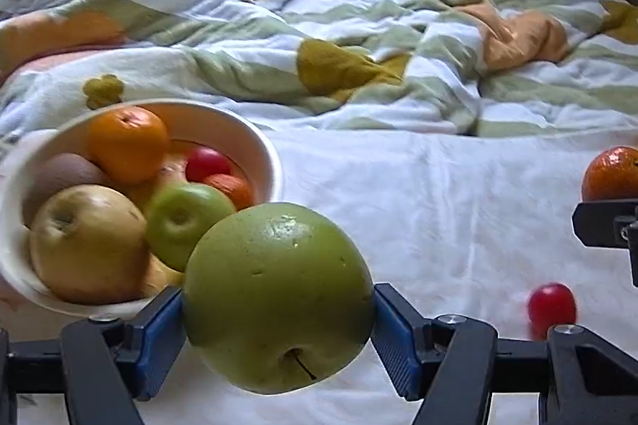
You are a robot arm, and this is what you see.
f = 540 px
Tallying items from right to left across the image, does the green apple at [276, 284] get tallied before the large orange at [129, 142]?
Yes.
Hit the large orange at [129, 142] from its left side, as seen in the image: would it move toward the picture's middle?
Yes.
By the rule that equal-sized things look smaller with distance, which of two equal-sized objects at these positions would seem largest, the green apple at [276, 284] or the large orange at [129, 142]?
The green apple.
